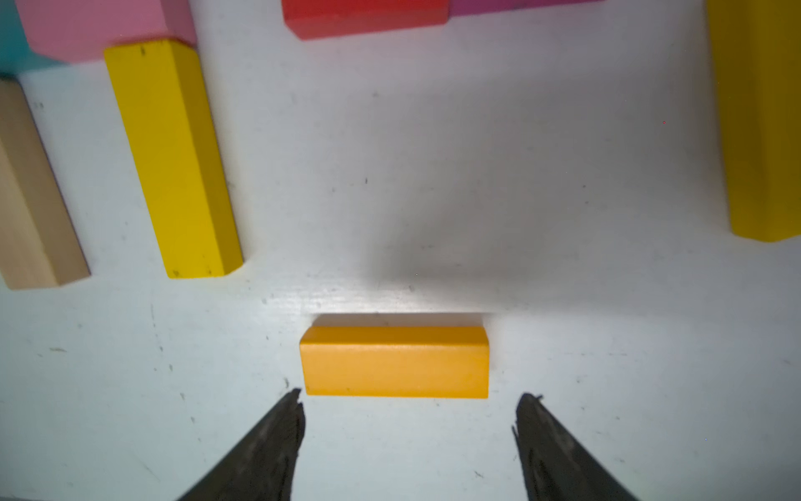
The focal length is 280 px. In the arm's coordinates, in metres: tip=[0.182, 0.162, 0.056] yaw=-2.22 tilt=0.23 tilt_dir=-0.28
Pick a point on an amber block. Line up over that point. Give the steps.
Amber block: at (394, 361)
Spot straight below the gripper: (406, 349)
Gap right in the image: about -0.005 m
Gap up in the image: about -0.006 m
Image right, in the arm's axes = (cos(yaw), sin(yaw)) = (cos(-2.22), sin(-2.22)) = (-0.605, -0.797)
Image up, in the arm's axes = (-sin(yaw), cos(yaw)) = (0.797, -0.605)
Move = gap right * image right + gap up * image up = -0.005 * (-0.605, -0.797) + (-0.006) * (0.797, -0.605) = (-0.002, 0.008) m
Goal = tip + move = (0.182, 0.162) + (-0.002, 0.008) = (0.180, 0.170) m
Length of the move = sqrt((-0.002)^2 + 0.008^2) = 0.008 m
Lined up before the move (within 0.02 m)? 0.008 < 0.02, so yes
